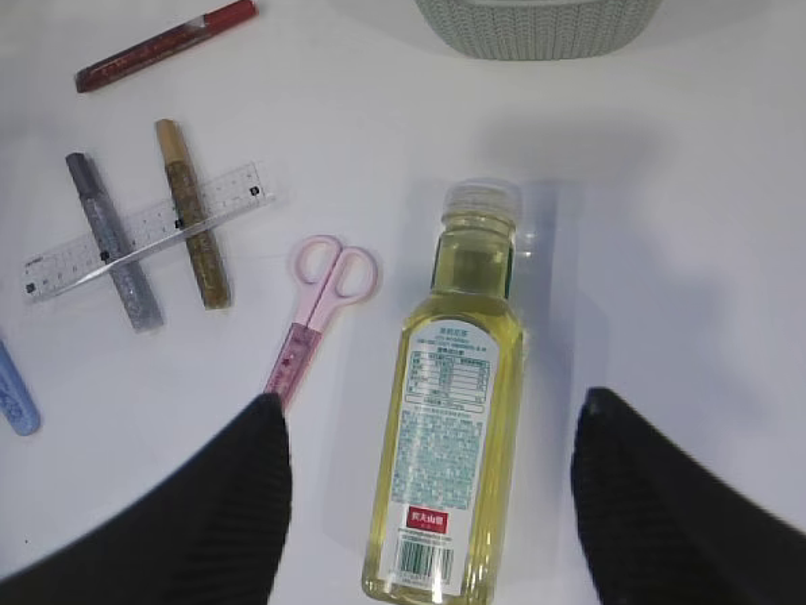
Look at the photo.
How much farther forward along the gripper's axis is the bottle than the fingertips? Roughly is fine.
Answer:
15 centimetres
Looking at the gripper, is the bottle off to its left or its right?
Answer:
Right
